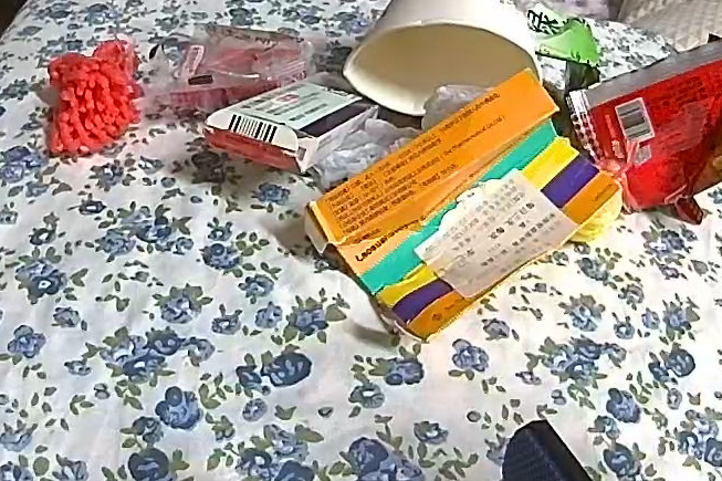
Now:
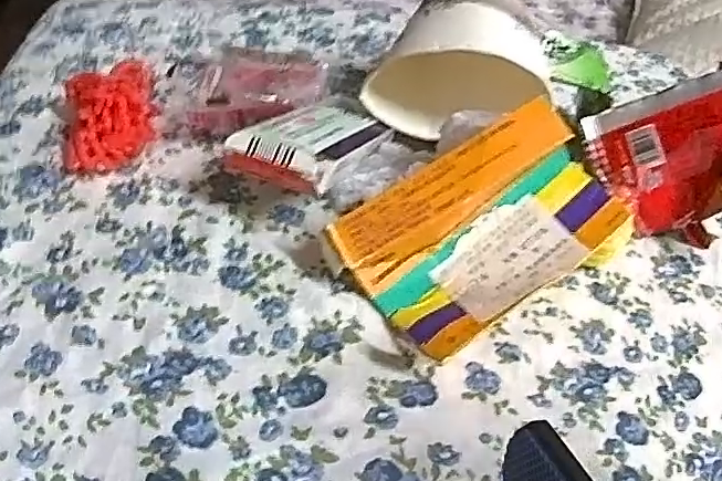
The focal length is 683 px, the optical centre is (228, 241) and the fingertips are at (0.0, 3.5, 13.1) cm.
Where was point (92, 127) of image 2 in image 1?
[75, 109]
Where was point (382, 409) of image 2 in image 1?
[367, 388]
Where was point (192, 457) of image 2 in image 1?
[176, 438]
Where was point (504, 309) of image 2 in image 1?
[491, 285]
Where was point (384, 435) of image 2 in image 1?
[369, 413]
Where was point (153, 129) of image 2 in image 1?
[136, 110]
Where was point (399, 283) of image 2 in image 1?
[385, 260]
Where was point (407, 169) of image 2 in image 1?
[392, 145]
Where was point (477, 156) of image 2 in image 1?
[462, 130]
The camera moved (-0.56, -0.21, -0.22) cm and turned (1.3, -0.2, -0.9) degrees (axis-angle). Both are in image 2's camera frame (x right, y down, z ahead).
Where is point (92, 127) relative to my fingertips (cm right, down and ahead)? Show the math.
Same point in image 1: (75, 109)
Lens distortion: too large to triangulate
Depth by eye ≈ 32.0 cm
Right of the camera = (x − centre x) × depth / focal length = (92 − 228) × 32.0 / 683 = -6.4 cm
Down from the camera = (y − centre y) × depth / focal length = (127 − 241) × 32.0 / 683 = -5.3 cm
From the fingertips = (right, down, depth) − fingertips = (-6.4, -5.3, 32.0) − (0.0, 3.5, 13.1) = (-6.4, -8.8, 18.9) cm
Between the fingers? no
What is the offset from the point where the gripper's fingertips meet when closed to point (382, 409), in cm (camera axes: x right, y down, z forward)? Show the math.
Same point in image 1: (367, 388)
Lens distortion: too large to triangulate
Depth by eye ≈ 23.0 cm
Right of the camera ≈ 5.4 cm
Down from the camera ≈ 5.9 cm
From the fingertips = (right, down, depth) − fingertips = (5.4, 5.9, 23.0) − (0.0, 3.5, 13.1) = (5.4, 2.4, 9.9) cm
Between the fingers? no
